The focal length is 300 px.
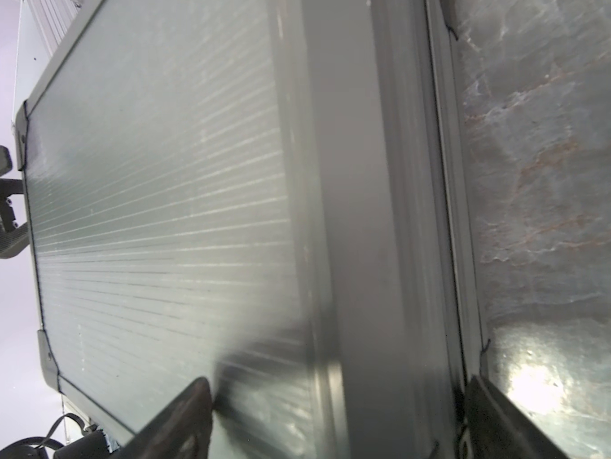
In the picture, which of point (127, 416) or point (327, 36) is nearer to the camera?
point (327, 36)

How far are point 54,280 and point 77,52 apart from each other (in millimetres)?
152

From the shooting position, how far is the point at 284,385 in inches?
3.08

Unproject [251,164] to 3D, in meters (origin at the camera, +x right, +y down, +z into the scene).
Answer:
(-0.013, -0.015, 0.076)

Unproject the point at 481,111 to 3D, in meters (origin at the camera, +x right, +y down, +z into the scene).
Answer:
(0.080, -0.049, 0.127)

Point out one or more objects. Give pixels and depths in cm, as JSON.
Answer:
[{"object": "ribbed lid", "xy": [164, 197], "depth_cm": 10.9}]

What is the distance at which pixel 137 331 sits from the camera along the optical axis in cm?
13.7

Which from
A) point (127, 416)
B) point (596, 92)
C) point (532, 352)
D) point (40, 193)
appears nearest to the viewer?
point (596, 92)

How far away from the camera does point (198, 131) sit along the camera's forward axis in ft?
0.299

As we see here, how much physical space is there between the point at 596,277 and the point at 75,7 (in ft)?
1.854

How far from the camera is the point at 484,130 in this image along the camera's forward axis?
127 millimetres

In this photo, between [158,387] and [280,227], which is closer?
[280,227]

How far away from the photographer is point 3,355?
2.090 ft

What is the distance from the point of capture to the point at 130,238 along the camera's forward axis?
0.132 meters

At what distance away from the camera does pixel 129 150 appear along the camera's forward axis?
124mm

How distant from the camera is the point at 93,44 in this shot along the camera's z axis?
0.460ft

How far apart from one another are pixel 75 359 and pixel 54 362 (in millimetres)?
62

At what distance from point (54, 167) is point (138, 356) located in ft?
0.441
